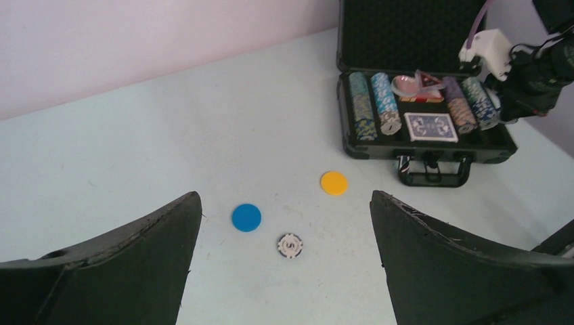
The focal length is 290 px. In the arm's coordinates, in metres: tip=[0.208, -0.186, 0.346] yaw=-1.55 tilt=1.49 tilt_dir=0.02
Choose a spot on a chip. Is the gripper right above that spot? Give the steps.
Chip: at (290, 244)
Going straight down, the gripper lands at: (274, 307)
Gap right in the picture ~ 0.023 m
Gap up in the picture ~ 0.094 m
Picture right, in the arm's axes = (cos(yaw), sin(yaw)) = (cos(-1.55), sin(-1.55)) = (0.021, -1.000)
Picture up, in the arm's axes = (-sin(yaw), cos(yaw)) = (1.000, 0.021)
Move = gap right * picture right + gap up * picture up = 0.023 * (0.021, -1.000) + 0.094 * (1.000, 0.021) = (0.094, -0.021) m
Goal = tip + move = (0.208, -0.186) + (0.094, -0.021) = (0.302, -0.207) m
Length of the move = sqrt(0.094**2 + (-0.021)**2) = 0.096 m
Lined up (within 0.02 m)? 0.096 >= 0.02, so no
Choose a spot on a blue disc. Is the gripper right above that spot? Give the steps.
Blue disc: at (246, 218)
Going straight down, the gripper lands at: (274, 307)
Gap right in the picture ~ -0.053 m
Gap up in the picture ~ 0.138 m
Picture right, in the arm's axes = (cos(yaw), sin(yaw)) = (cos(-1.55), sin(-1.55)) = (0.021, -1.000)
Picture up, in the arm's axes = (-sin(yaw), cos(yaw)) = (1.000, 0.021)
Move = gap right * picture right + gap up * picture up = -0.053 * (0.021, -1.000) + 0.138 * (1.000, 0.021) = (0.137, 0.056) m
Goal = tip + move = (0.208, -0.186) + (0.137, 0.056) = (0.345, -0.130) m
Length of the move = sqrt(0.137**2 + 0.056**2) = 0.148 m
Lined up (within 0.02 m)? 0.148 >= 0.02, so no
